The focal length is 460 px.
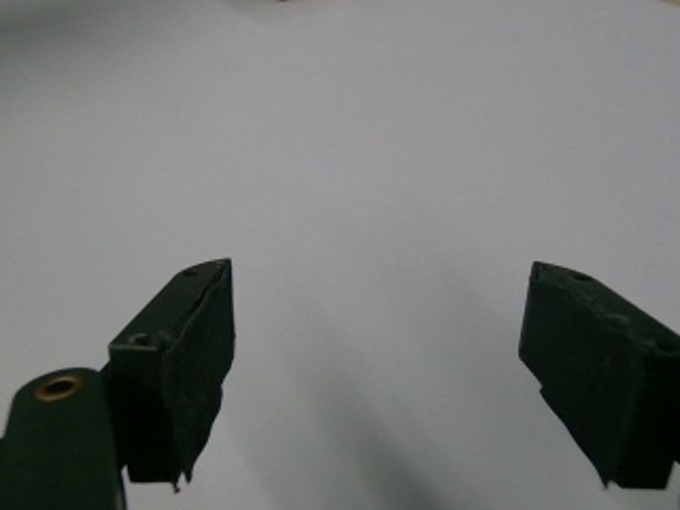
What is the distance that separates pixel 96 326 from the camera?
18.7 centimetres

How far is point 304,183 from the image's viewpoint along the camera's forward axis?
0.229 meters

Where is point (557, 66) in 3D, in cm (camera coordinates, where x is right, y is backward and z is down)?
(12.8, -27.2, -11.1)

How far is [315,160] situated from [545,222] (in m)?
0.114

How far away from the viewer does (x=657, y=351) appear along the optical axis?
6.7 centimetres

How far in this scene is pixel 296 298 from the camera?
18.7cm

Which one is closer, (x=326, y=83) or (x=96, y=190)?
(x=96, y=190)

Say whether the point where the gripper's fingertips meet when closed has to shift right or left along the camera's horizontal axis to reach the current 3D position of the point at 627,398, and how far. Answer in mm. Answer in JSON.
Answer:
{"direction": "right", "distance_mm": 36}

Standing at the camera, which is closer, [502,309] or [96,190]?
[502,309]

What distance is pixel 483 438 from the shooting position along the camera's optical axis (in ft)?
0.484

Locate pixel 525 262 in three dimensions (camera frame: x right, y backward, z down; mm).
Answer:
(75, -188, 3)

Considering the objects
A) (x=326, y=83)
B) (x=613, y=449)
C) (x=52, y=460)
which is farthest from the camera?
(x=326, y=83)

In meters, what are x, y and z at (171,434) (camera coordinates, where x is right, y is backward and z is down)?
(-0.026, -0.070, 0.027)

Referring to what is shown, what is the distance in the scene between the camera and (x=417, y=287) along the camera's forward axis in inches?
7.30

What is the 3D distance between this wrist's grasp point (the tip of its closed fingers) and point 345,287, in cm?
7.7

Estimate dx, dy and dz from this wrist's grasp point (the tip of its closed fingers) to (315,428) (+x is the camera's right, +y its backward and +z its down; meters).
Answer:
(-0.015, -0.042, 0.052)

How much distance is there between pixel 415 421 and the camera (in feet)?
0.502

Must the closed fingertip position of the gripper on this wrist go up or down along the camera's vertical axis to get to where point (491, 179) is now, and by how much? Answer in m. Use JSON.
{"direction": "up", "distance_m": 0.042}

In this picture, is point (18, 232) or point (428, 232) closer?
point (428, 232)

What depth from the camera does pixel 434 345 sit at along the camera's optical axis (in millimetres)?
169

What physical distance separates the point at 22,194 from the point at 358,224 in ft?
0.598

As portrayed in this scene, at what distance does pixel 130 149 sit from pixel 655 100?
0.286 metres

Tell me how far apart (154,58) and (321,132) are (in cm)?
15.8

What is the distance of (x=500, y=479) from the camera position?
0.459 feet

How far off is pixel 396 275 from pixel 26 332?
15.5cm

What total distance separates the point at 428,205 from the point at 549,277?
12.3cm

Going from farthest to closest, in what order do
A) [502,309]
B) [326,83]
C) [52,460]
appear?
[326,83] → [502,309] → [52,460]
